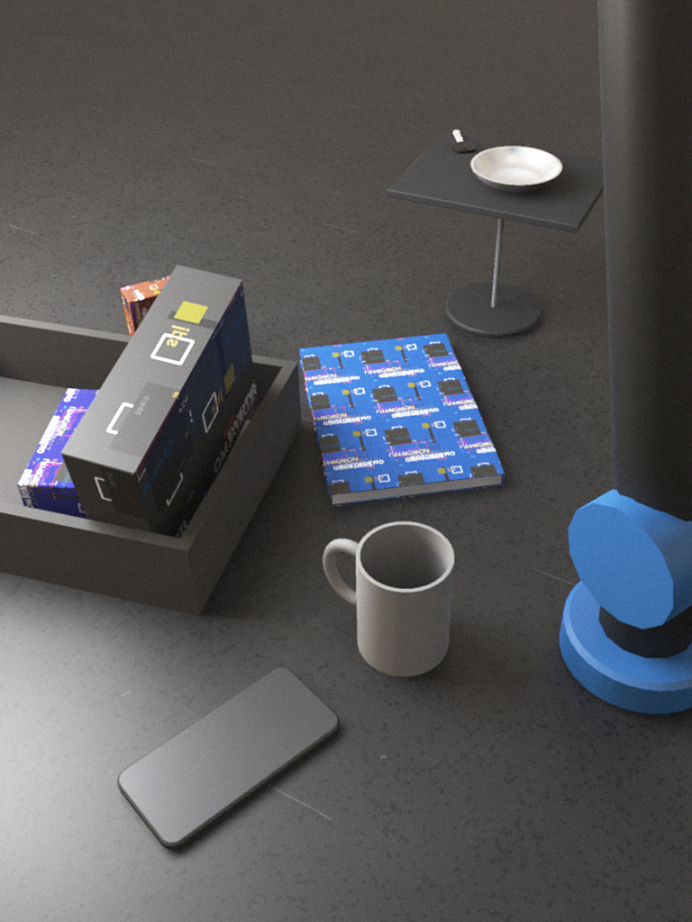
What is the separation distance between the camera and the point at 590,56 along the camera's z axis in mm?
1793

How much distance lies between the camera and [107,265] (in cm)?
126.9

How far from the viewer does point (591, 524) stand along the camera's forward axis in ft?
2.286

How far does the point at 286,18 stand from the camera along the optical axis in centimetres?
198.7

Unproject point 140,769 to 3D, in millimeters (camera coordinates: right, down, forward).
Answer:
(-143, 215, 714)

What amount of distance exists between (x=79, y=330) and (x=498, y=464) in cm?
43.2

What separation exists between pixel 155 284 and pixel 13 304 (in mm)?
252

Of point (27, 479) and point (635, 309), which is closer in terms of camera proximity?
point (635, 309)

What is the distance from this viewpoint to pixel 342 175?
145.0 centimetres

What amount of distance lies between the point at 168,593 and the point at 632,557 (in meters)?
0.366

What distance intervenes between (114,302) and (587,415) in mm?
559

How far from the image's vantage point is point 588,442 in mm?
988

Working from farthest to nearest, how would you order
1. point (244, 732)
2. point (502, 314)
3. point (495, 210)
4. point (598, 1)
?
point (502, 314)
point (495, 210)
point (244, 732)
point (598, 1)

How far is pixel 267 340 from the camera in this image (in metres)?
1.134

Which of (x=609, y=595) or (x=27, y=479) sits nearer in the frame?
(x=609, y=595)

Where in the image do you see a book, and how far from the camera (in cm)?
(396,420), 99.6 cm

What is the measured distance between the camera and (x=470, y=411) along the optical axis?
100.4 centimetres

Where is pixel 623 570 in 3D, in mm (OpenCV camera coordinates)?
(186, 73, 688)

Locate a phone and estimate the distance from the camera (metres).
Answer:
(226, 756), 0.720 metres
